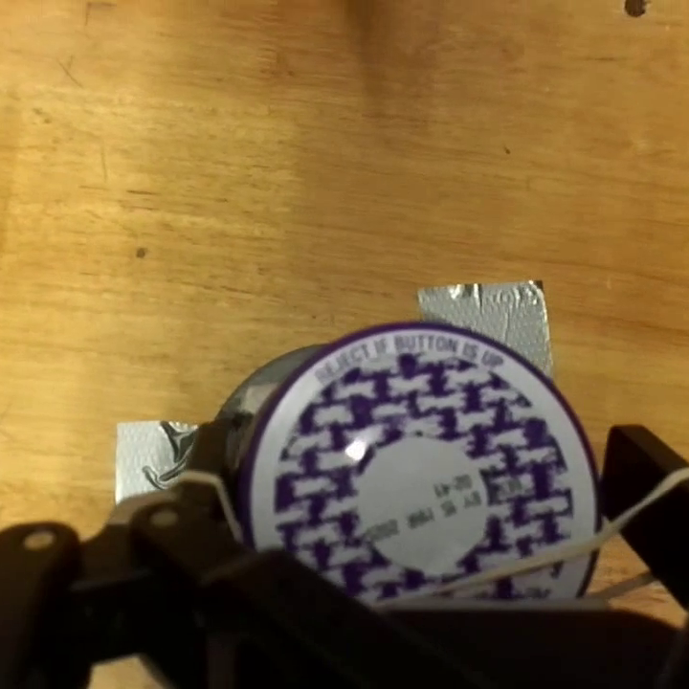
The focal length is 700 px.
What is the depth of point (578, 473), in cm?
12.5
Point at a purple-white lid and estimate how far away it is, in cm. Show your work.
Position in the image: (419, 470)
Endpoints: (240, 511), (567, 404)
Size in pixels = sqrt((567 - 240)**2 + (511 - 404)**2) = 344 px
Physical size ~ 6.1 cm
Distance from the camera = focal length * physical size / size in pixels = 700 * 6.1 / 344 = 12.4 cm
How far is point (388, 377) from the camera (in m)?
0.13
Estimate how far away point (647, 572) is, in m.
0.25
